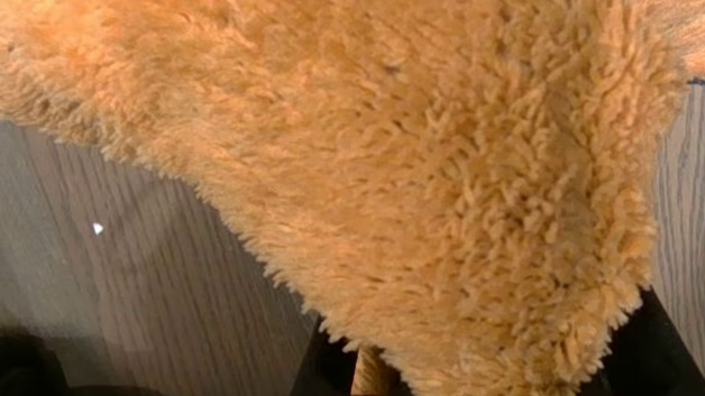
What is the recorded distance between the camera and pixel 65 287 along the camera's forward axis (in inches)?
19.93

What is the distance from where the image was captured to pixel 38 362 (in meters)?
0.532

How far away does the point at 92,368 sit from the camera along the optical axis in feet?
1.751

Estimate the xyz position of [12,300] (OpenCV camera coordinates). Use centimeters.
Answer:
(-23.0, 7.0, 51.4)

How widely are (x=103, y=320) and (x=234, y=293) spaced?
9.5cm

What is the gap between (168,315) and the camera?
508mm

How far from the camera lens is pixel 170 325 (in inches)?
20.13

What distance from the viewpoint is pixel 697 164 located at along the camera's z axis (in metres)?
0.434

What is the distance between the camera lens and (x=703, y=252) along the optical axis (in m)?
0.460

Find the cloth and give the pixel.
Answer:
[368, 117]

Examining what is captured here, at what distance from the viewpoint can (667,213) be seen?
0.451 meters

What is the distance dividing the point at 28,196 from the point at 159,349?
0.443 ft

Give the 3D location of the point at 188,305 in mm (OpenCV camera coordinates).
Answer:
(-110, 73, 503)
